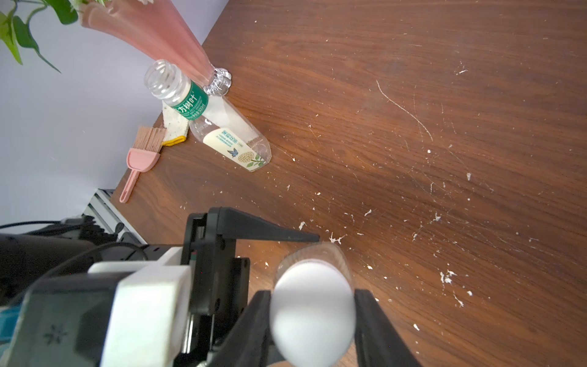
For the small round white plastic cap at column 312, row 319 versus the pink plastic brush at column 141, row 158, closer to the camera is the small round white plastic cap.
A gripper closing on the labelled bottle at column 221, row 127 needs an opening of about 6.5 cm.
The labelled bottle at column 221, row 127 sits 28.8 cm from the camera.
